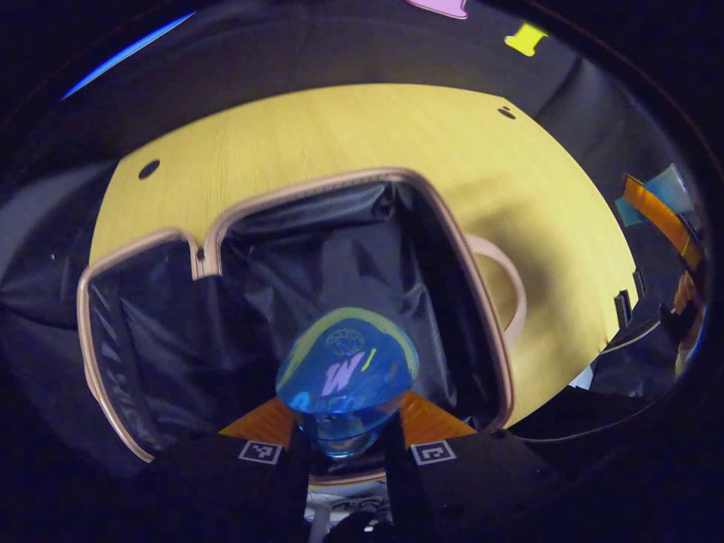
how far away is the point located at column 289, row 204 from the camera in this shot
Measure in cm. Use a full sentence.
The depth of the point located at column 289, row 204 is 21.0cm.
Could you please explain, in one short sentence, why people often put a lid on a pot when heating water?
A lid traps heat and steam, so the water boils faster and uses less energy.
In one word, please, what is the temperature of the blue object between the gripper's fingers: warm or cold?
Unknown
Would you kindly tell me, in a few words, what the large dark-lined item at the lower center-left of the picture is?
An open bag or case
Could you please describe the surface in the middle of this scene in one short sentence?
It is a light, yellowish wood-look tabletop with dark surroundings.
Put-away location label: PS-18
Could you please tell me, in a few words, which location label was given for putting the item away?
PS-18
